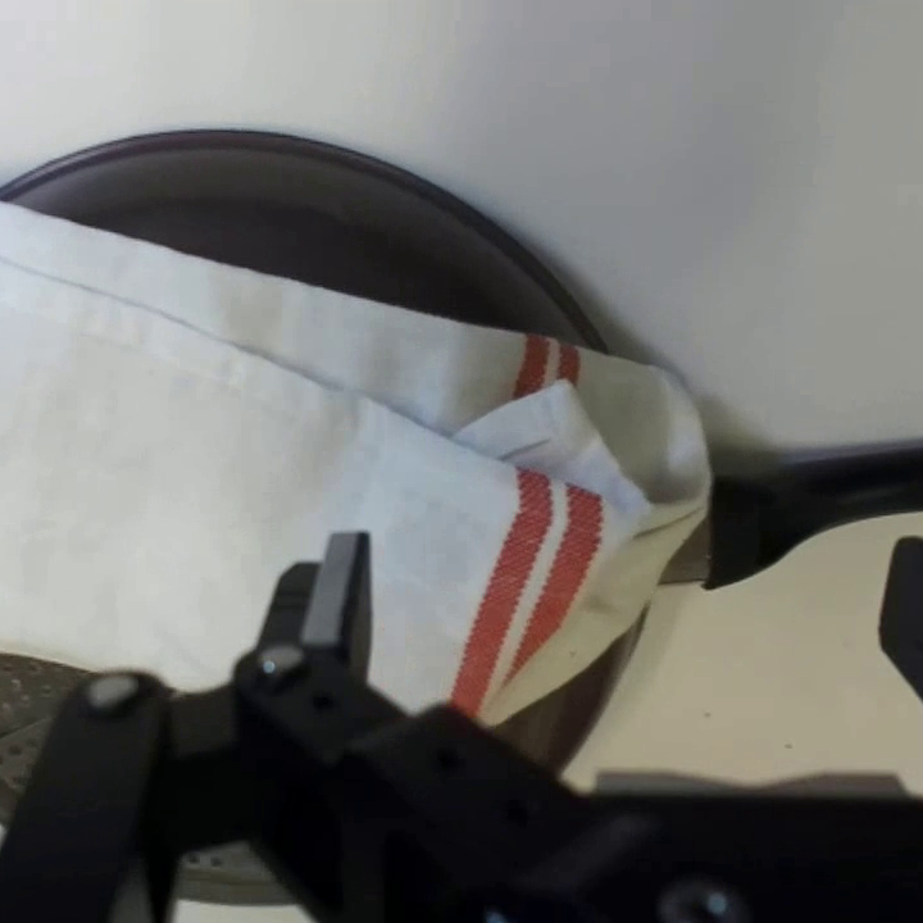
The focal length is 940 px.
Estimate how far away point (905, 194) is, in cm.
34.4
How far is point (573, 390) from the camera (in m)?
0.299
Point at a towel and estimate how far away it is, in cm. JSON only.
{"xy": [113, 473], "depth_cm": 30.2}
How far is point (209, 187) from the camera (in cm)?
31.9
